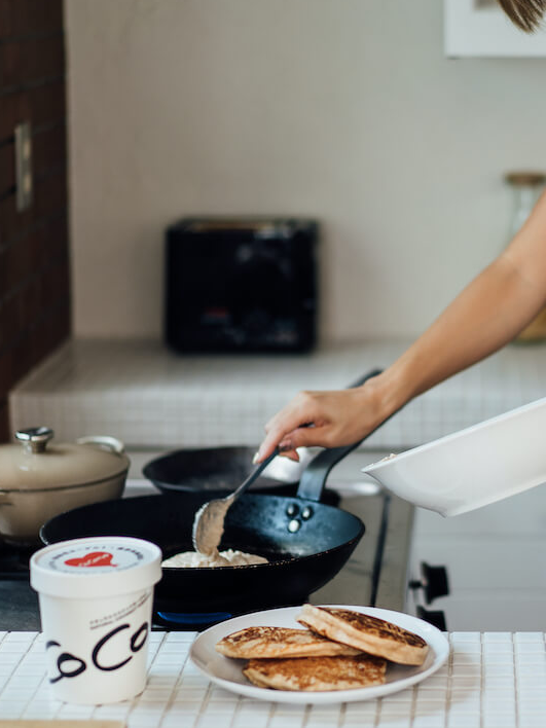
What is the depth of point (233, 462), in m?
1.65
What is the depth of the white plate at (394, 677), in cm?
106.2
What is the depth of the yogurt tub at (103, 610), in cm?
99.2
